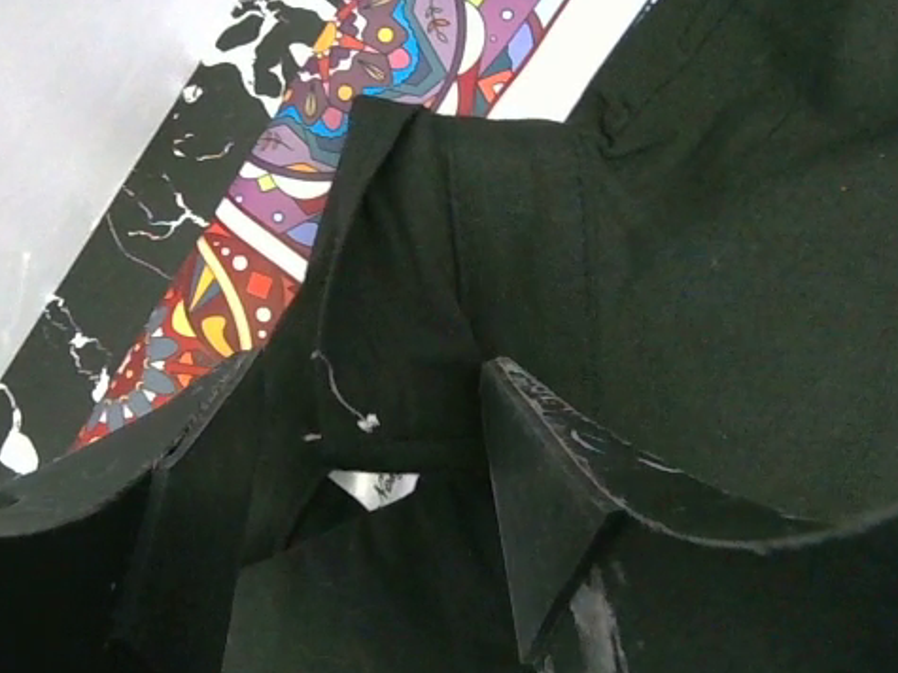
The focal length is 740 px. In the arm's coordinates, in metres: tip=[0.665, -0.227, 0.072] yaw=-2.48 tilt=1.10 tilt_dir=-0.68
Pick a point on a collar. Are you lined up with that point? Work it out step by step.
Collar: at (416, 258)
Going straight down, the gripper lands at: (398, 382)
Error right in the image ≈ 0.003 m
Error up in the image ≈ 0.028 m
Image right, in the arm's axes = (cos(yaw), sin(yaw)) = (cos(-2.48), sin(-2.48)) = (-0.789, -0.614)
Image up, in the arm's axes = (-sin(yaw), cos(yaw)) = (0.614, -0.789)
Move = error right * image right + error up * image up = 0.003 * (-0.789, -0.614) + 0.028 * (0.614, -0.789) = (0.015, -0.024) m
Target = tip + move = (0.665, -0.227) + (0.015, -0.024) = (0.680, -0.251) m
Distance to move = sqrt(0.015^2 + (-0.024)^2) = 0.028 m
Lined up (within 0.02 m)? 0.028 >= 0.02, so no
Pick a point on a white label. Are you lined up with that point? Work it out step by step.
White label: at (375, 486)
Going straight down, the gripper lands at: (398, 382)
Error right in the image ≈ -0.011 m
Error up in the image ≈ -0.024 m
Image right, in the arm's axes = (cos(yaw), sin(yaw)) = (cos(-2.48), sin(-2.48)) = (-0.789, -0.614)
Image up, in the arm's axes = (-sin(yaw), cos(yaw)) = (0.614, -0.789)
Move = error right * image right + error up * image up = -0.011 * (-0.789, -0.614) + (-0.024) * (0.614, -0.789) = (-0.006, 0.026) m
Target = tip + move = (0.665, -0.227) + (-0.006, 0.026) = (0.659, -0.201) m
Distance to move = sqrt((-0.006)^2 + 0.026^2) = 0.027 m
Lined up (within 0.02 m)? 0.027 >= 0.02, so no
